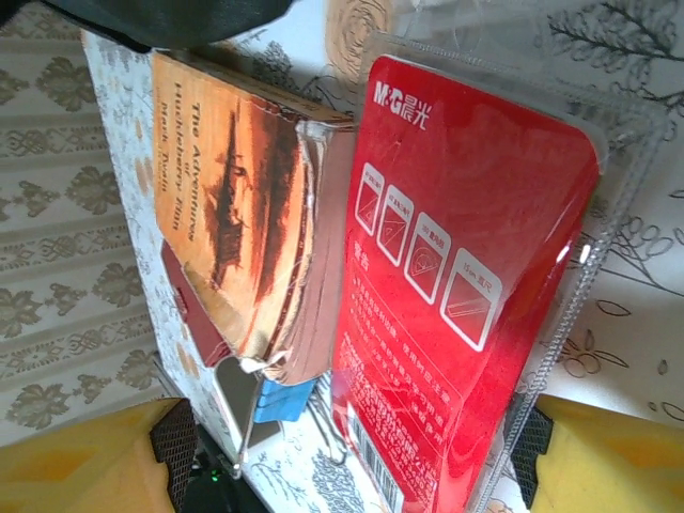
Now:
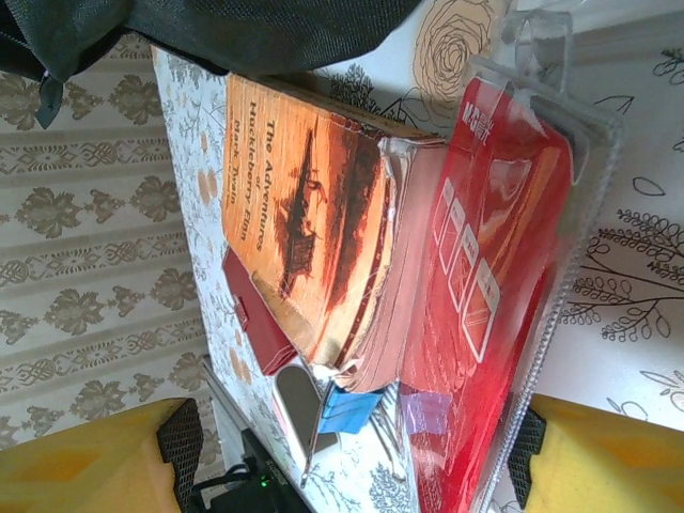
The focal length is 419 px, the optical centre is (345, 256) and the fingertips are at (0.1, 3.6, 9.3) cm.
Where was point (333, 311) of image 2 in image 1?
[262, 302]
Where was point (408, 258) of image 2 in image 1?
[331, 246]
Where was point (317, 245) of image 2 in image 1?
[245, 234]
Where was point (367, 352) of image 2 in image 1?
[295, 343]
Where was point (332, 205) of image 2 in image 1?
[257, 192]
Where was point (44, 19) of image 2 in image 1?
out of view
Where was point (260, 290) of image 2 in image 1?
[192, 281]
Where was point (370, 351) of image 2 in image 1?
[298, 342]
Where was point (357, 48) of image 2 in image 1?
[264, 14]
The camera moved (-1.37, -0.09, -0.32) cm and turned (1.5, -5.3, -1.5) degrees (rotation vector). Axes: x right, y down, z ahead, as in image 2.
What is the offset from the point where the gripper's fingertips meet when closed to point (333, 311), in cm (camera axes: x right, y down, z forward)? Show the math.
In image 1: (262, 302)
Lens distortion: small
With the camera's turn undone = (262, 302) rotated by (-1.5, 5.3, 1.5) degrees = (300, 311)
Shift in x = 300 - 333 = -33 px
Pixels from centre = 300 - 345 = -45 px
Depth = (focal length * move right - pixels from centre * move ahead) / shift = (419 * (-1.37) - (-45) * (-0.32)) / (-33) = (-574.03 - 14.4) / (-33) = -588.43 / (-33) = 17.8 cm
Right of the camera = (x - centre x) * depth / focal length = (333 - 345) * 17.8 / 419 = -0.5 cm
Down from the camera = (y - centre y) * depth / focal length = (311 - 256) * 17.8 / 419 = 2.3 cm
From the fingertips = (right, down, depth) - fingertips = (-0.5, 2.3, 17.8) - (0.1, 3.6, 9.3) = (-0.6, -1.3, 8.5) cm
Between the fingers? no
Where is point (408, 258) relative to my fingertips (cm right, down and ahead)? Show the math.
In image 1: (331, 246)
Lens distortion: small
With the camera's turn undone = (331, 246) rotated by (-1.5, 5.3, 1.5) degrees = (370, 257)
Shift in x = 370 - 408 = -38 px
Pixels from centre = 370 - 345 = 25 px
Depth = (focal length * move right - pixels from centre * move ahead) / shift = (419 * (-1.37) - 25 * (-0.32)) / (-38) = (-574.03 - (-8)) / (-38) = -566.03 / (-38) = 14.9 cm
Right of the camera = (x - centre x) * depth / focal length = (408 - 345) * 14.9 / 419 = 2.2 cm
Down from the camera = (y - centre y) * depth / focal length = (258 - 256) * 14.9 / 419 = 0.1 cm
From the fingertips = (right, down, depth) - fingertips = (2.2, 0.1, 14.9) - (0.1, 3.6, 9.3) = (2.1, -3.5, 5.6) cm
Between the fingers? no
